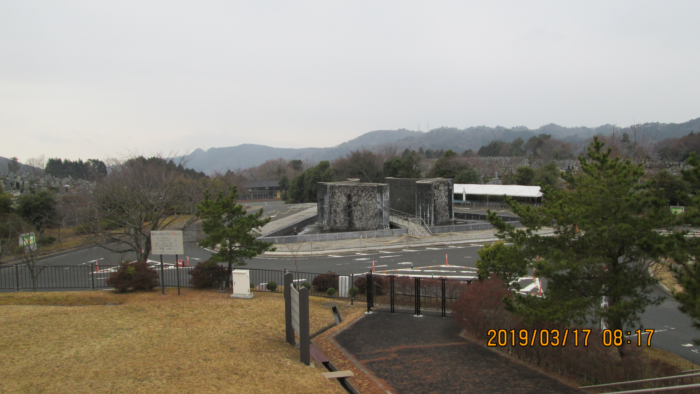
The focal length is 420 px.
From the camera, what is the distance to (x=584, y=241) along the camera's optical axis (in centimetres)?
864

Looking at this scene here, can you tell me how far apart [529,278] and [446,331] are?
993 centimetres

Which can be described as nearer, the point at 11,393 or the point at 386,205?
the point at 11,393

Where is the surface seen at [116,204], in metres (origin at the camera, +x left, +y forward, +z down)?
(10.77, 19.23, 0.35)

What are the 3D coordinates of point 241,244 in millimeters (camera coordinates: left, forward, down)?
(3761, 14516, 1657)

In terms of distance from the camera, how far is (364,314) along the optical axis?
12.1 meters

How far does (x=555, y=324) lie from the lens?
9.00 meters

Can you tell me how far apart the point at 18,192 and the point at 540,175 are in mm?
61550

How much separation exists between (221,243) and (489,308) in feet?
28.9

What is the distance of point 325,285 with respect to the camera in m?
15.4

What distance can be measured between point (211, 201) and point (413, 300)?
7.93 metres

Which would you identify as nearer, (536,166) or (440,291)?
(440,291)

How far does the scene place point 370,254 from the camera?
25719 millimetres

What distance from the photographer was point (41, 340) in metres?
7.76

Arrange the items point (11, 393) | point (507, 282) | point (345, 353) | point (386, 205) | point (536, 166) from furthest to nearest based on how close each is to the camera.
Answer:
1. point (536, 166)
2. point (386, 205)
3. point (507, 282)
4. point (345, 353)
5. point (11, 393)

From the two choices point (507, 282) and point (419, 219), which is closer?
point (507, 282)

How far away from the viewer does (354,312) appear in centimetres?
1241

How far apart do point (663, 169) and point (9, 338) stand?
5400cm

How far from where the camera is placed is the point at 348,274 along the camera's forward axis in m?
19.8

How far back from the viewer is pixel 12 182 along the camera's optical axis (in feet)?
180

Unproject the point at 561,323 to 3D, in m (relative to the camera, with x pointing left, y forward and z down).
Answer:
(-4.40, 8.69, 2.62)

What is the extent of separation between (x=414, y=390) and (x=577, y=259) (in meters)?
4.32

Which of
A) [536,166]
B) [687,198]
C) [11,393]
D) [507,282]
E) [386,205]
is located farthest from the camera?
[536,166]
